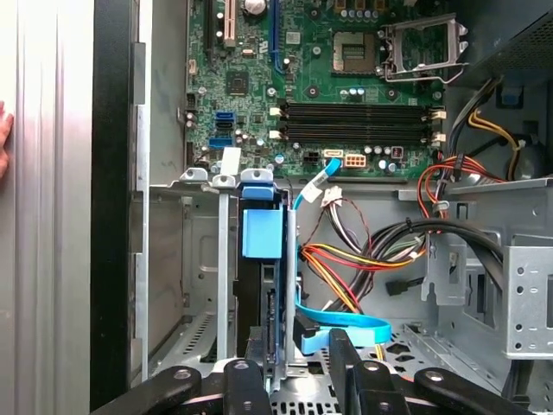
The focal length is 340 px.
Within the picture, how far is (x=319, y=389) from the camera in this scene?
0.691 ft

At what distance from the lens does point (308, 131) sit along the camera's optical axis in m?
0.316

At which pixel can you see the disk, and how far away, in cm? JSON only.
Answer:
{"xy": [261, 234], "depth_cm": 18.5}

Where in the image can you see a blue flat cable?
(346,324)

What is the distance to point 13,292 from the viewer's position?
1.130 feet

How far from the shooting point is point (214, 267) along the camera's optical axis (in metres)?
0.338

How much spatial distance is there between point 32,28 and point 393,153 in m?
0.379

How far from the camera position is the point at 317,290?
1.115ft

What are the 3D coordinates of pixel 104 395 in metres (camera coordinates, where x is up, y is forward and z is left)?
(-0.092, 0.169, 0.086)

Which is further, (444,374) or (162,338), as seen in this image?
(162,338)

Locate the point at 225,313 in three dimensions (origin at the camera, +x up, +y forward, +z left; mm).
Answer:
(-56, 189, 29)

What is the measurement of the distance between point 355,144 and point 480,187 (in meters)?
0.113

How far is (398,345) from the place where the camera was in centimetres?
29.7

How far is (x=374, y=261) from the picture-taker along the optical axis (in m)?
0.264

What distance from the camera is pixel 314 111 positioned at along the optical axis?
1.038 feet

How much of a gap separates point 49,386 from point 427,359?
0.366m

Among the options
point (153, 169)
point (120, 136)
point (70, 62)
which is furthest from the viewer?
point (70, 62)

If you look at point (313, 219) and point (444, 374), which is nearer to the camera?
point (444, 374)

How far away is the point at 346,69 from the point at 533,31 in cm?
14.2
